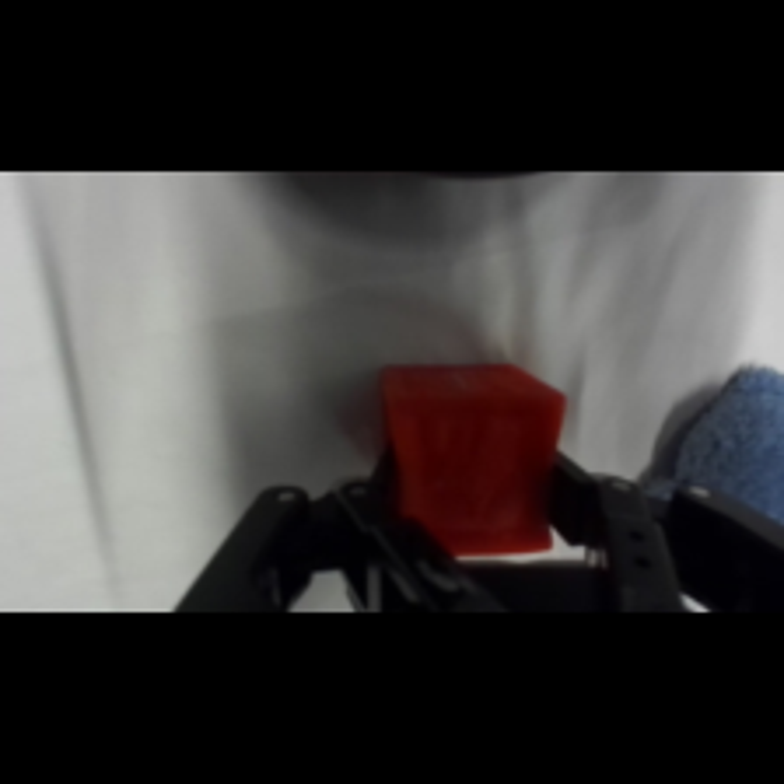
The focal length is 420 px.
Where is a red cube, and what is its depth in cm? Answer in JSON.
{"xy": [474, 446], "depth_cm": 13.0}
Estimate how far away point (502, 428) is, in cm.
12.9
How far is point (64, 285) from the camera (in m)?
0.16
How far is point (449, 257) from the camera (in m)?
0.17
